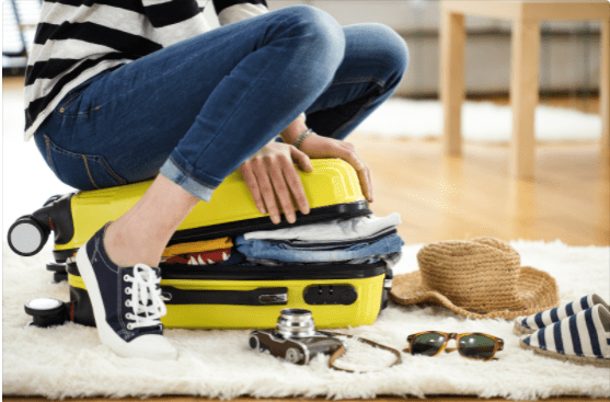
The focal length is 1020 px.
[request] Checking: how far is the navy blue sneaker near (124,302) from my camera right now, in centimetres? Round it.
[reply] The navy blue sneaker near (124,302) lies at roughly 151 centimetres from the camera.
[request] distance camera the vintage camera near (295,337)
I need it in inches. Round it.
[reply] The vintage camera near (295,337) sits 59 inches from the camera.
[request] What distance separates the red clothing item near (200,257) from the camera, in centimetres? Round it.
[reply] From the lens, the red clothing item near (200,257) is about 162 centimetres away.
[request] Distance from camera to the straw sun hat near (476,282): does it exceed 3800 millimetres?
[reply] no
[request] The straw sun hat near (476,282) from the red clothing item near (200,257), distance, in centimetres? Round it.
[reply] The 3D distance between the straw sun hat near (476,282) and the red clothing item near (200,257) comes to 46 centimetres.
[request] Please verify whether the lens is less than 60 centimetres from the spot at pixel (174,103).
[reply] no
